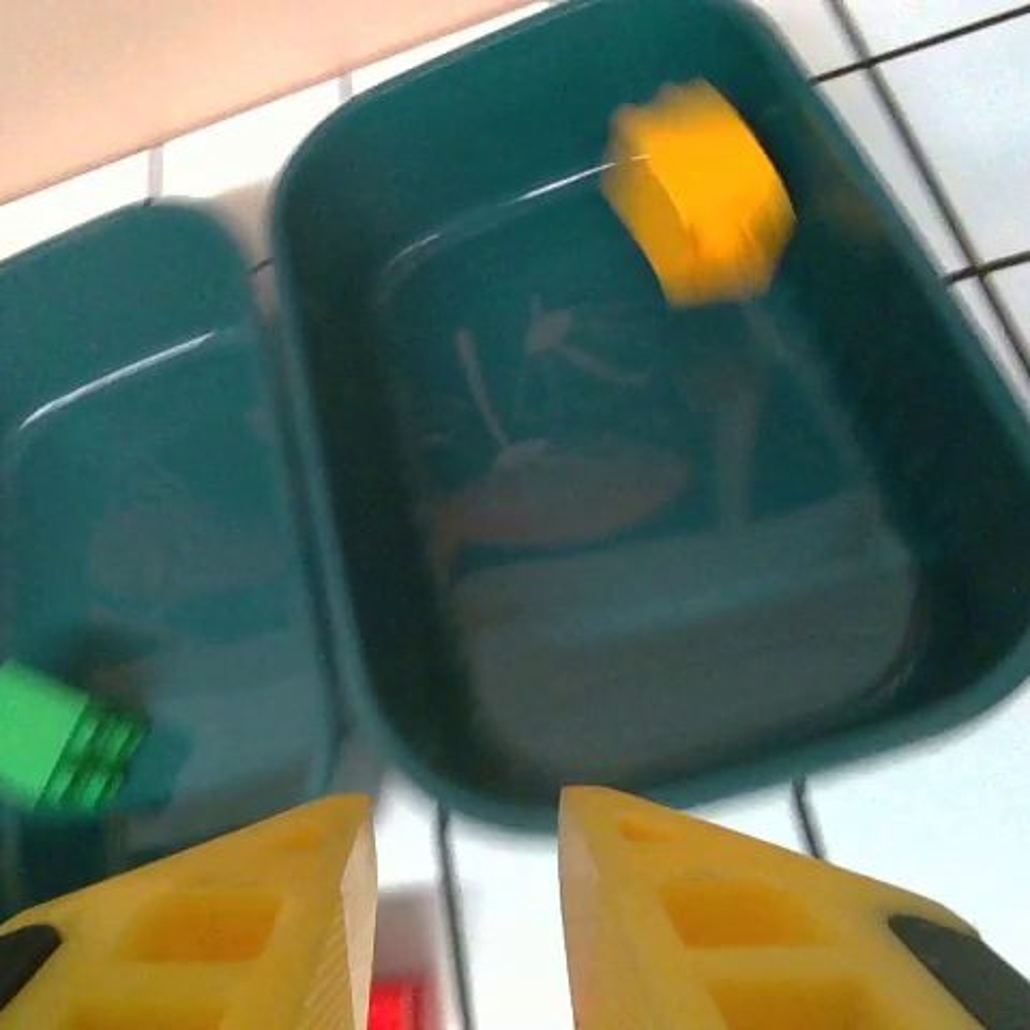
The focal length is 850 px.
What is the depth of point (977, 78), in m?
0.29
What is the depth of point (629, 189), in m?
0.29
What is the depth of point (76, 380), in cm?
34.8
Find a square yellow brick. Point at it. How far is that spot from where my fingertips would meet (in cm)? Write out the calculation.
Where the fingertips would meet: pixel (464, 837), depth ≈ 9.3 cm
Square yellow brick: pixel (692, 183), depth ≈ 25.9 cm
Forward = object depth - fingertip depth = 25.9 - 9.3 = 16.6 cm
Right of the fingertips ≈ 7.3 cm
Down from the fingertips ≈ -13.9 cm
Distance = sqrt(forward^2 + right^2 + down^2) = sqrt(16.6^2 + 7.3^2 + (-13.9)^2) = 22.8 cm
